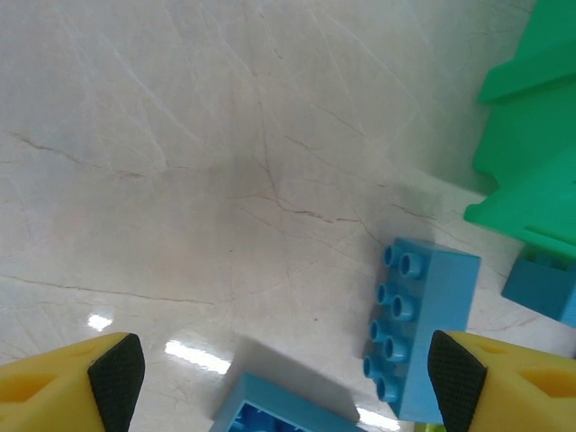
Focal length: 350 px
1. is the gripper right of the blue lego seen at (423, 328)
no
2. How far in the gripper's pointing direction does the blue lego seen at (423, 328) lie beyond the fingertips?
1.1 in
